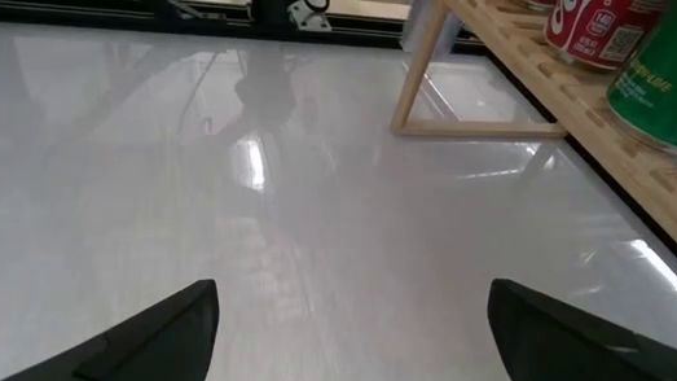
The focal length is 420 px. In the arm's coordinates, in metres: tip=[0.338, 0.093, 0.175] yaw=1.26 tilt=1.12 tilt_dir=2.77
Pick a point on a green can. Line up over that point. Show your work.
Green can: at (672, 88)
Going straight down, the gripper lands: below the image
Error right in the image ≈ 0.165 m
Error up in the image ≈ 0.134 m
Image right, in the arm's axes = (cos(yaw), sin(yaw)) = (cos(1.26), sin(1.26)) = (0.306, 0.952)
Image up, in the arm's axes = (-sin(yaw), cos(yaw)) = (-0.952, 0.306)
Move = error right * image right + error up * image up = 0.165 * (0.306, 0.952) + 0.134 * (-0.952, 0.306) = (-0.077, 0.198) m
Goal = tip + move = (0.338, 0.093) + (-0.077, 0.198) = (0.261, 0.291) m
Length of the move = sqrt((-0.077)^2 + 0.198^2) = 0.212 m
Lined up already (within 0.02 m)? 0.212 >= 0.02, so no
